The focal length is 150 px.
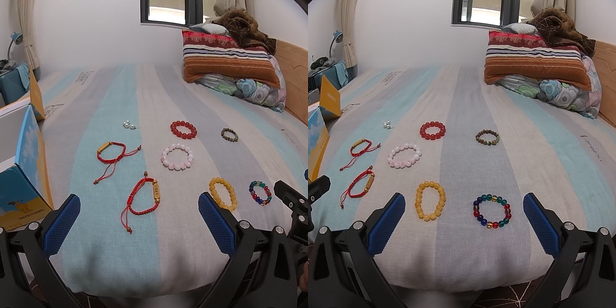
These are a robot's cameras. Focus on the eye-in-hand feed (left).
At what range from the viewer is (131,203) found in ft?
0.707

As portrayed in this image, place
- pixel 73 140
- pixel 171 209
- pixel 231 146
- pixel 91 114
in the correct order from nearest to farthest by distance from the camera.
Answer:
pixel 171 209, pixel 73 140, pixel 231 146, pixel 91 114

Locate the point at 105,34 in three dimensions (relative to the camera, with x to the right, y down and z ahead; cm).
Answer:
(-36.4, -99.1, 84.3)

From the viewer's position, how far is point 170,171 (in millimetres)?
271

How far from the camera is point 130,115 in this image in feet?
1.427

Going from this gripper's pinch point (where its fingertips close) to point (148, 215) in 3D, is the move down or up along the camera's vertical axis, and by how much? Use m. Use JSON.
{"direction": "down", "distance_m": 0.056}

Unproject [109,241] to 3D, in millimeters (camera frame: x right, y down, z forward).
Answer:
(-58, 121, 167)

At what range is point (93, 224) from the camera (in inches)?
7.17

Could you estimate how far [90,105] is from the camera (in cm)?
50.3

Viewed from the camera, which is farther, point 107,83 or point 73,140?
point 107,83

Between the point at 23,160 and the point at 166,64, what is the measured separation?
50.62 inches

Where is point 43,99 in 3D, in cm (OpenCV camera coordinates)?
(-60.8, -31.5, 59.5)

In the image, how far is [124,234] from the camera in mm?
178

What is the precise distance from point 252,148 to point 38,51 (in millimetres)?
1624

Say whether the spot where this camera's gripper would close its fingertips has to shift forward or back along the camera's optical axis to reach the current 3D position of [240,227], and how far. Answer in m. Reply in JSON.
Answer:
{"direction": "back", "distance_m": 0.064}

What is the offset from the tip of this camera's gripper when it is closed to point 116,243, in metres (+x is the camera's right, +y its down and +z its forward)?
(-0.035, 0.087, 0.037)

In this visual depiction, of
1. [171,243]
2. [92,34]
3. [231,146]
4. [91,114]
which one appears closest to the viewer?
[171,243]

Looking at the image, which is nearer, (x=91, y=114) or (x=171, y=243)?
(x=171, y=243)

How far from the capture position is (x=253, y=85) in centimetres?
64.7

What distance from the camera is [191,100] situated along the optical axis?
0.597 meters

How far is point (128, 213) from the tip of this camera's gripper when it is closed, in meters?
0.094

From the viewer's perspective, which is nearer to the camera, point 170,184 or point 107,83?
point 170,184

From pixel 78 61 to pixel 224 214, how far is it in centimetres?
138.0

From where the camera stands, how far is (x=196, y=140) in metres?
0.354

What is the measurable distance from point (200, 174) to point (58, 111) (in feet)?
1.786

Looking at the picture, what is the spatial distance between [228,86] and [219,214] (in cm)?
94.5

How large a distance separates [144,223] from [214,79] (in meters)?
0.916
